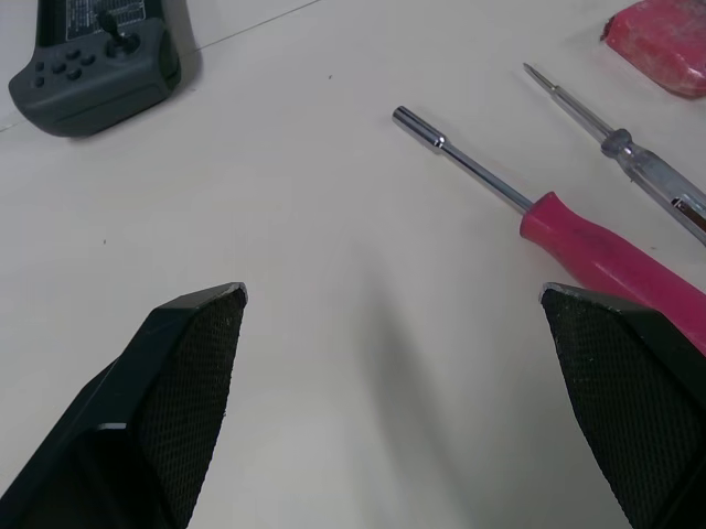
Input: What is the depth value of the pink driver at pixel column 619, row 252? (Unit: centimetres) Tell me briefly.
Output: About 15.7 cm.
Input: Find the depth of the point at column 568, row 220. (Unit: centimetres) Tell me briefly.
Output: Around 16.8 cm.
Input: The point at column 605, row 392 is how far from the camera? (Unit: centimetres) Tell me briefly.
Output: 7.6 cm or so.
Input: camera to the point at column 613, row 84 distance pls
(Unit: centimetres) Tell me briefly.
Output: About 21.2 cm from the camera.
